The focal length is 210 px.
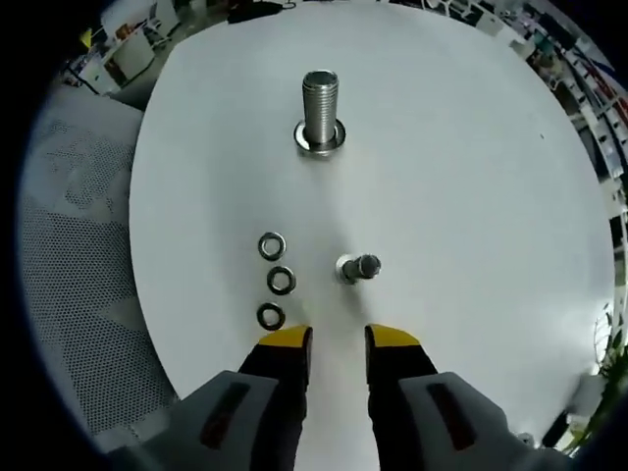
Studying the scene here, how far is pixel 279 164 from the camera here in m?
0.15

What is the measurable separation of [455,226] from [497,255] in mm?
58

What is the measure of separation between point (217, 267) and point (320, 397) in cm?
12.2

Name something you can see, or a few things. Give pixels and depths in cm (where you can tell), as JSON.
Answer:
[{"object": "smaller stud", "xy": [359, 267]}, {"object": "large threaded stud", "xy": [320, 110], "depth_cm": 10.3}, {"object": "white table", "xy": [471, 177], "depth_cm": 15.7}, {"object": "washer", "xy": [281, 291], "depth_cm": 13.2}]

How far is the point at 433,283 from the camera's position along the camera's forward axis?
0.14 metres

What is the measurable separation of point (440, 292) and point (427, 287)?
1.3 centimetres

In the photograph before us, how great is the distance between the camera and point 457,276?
139 mm

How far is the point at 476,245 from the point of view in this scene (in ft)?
0.47

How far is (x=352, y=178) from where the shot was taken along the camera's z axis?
149 mm

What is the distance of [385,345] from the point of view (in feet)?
0.28

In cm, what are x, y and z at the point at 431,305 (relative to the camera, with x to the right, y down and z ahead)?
(7.4, 5.2, 13.4)

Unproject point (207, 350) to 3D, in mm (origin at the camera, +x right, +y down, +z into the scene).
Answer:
(-94, 88, 120)

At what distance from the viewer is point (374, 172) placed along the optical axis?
15.1 cm

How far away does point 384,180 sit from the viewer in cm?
15.0

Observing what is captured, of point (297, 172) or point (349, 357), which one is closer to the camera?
point (349, 357)

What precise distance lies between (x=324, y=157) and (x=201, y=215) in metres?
0.11

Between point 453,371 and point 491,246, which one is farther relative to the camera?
point 491,246
